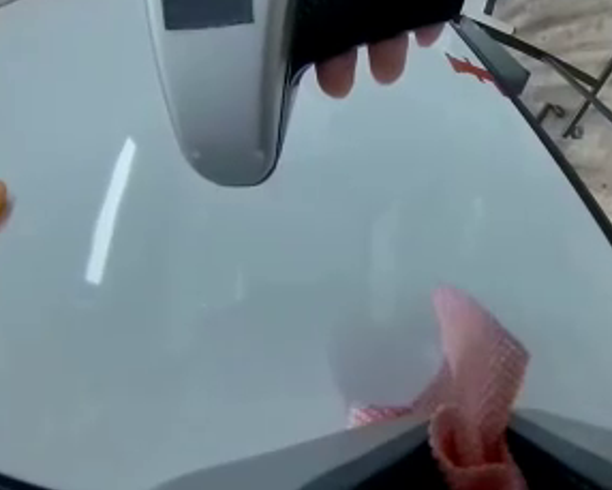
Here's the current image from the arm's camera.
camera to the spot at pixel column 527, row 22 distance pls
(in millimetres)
Approx. 1505 millimetres
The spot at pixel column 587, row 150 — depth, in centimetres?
Approx. 98.3 centimetres
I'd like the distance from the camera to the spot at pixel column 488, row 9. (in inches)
Approx. 77.2 inches
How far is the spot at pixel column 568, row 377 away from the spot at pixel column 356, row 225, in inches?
Approx. 5.6 inches
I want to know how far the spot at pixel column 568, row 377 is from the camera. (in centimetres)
Approx. 11.9 centimetres
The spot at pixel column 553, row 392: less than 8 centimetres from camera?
Nope
